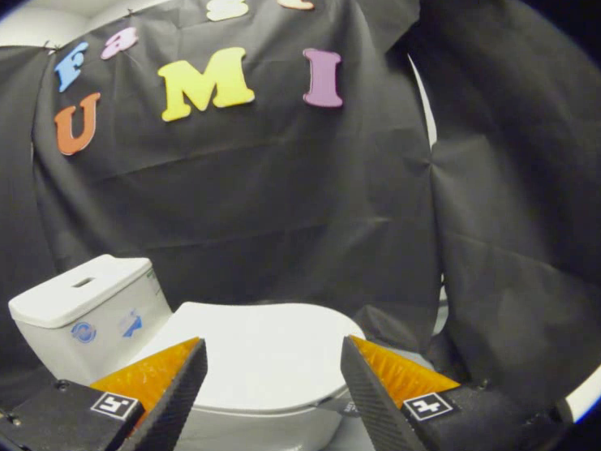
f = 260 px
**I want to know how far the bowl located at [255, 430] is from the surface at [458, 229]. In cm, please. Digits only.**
73.8

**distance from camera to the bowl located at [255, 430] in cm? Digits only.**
27.3

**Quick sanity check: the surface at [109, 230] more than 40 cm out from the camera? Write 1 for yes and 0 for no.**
1

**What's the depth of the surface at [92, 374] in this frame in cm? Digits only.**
25.9

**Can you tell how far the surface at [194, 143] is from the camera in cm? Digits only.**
93.3

